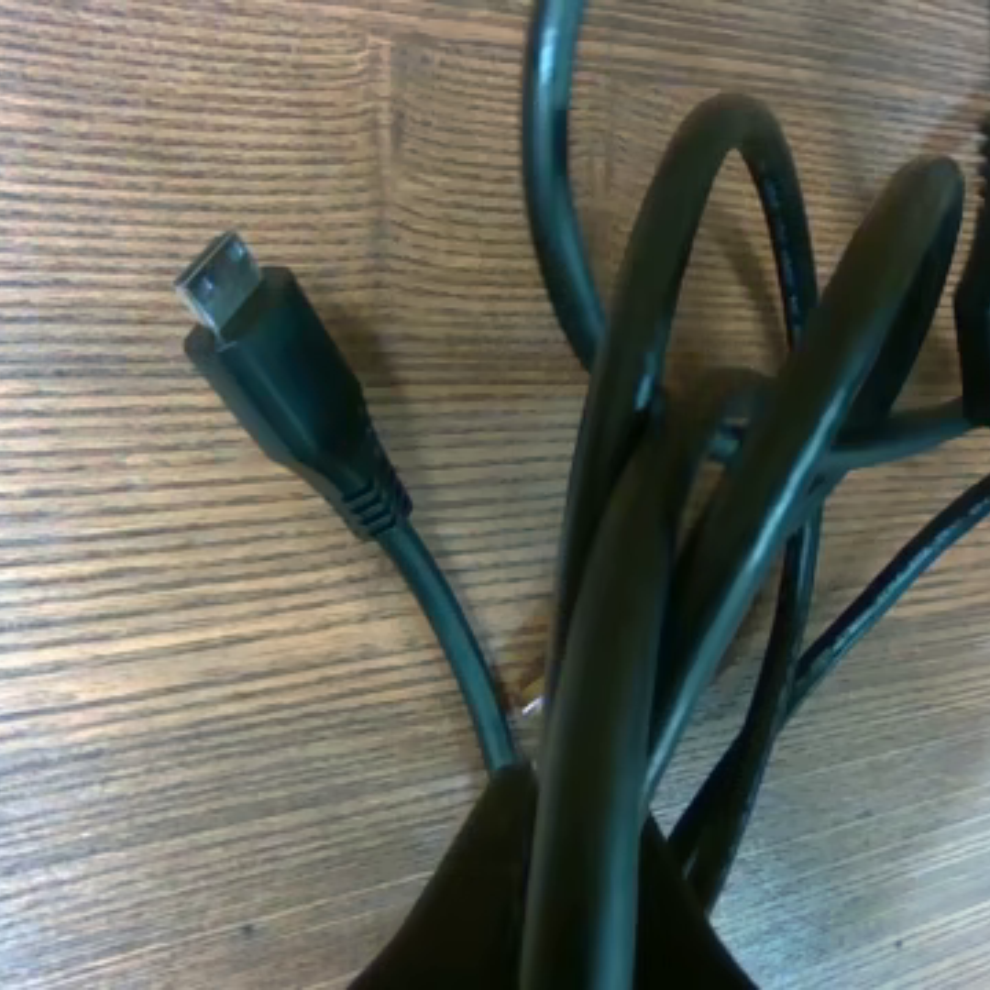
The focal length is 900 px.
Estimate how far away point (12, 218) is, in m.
0.112
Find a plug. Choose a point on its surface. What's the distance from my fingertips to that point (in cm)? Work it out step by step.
Where the fingertips would meet: pixel (559, 813), depth: about 9.5 cm
Plug: pixel (265, 353), depth: about 11.1 cm
Forward = object depth - fingertip depth = 11.1 - 9.5 = 1.6 cm
Right of the fingertips: about -3.7 cm
Down from the fingertips: about -5.2 cm
Distance = sqrt(forward^2 + right^2 + down^2) = sqrt(1.6^2 + (-3.7)^2 + (-5.2)^2) = 6.6 cm
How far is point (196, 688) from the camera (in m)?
0.130
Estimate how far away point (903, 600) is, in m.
0.195
